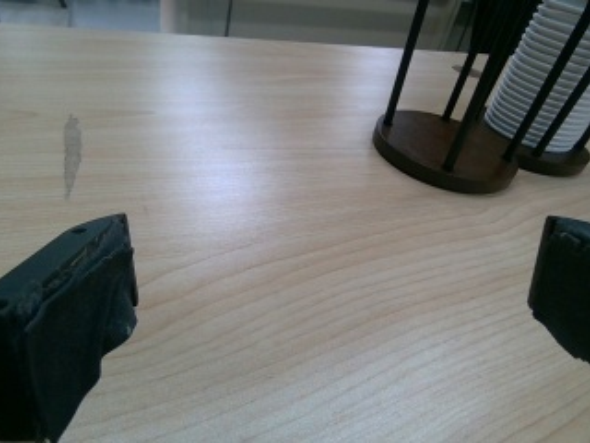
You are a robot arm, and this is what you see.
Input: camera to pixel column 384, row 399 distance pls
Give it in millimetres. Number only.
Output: 143
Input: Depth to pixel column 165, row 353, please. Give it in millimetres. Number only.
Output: 141
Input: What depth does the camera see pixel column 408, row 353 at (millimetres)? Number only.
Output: 161
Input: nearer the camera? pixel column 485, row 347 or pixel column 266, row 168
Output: pixel column 485, row 347
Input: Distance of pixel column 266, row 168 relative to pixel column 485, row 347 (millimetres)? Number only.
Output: 154
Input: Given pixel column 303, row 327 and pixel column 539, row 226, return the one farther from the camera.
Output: pixel column 539, row 226
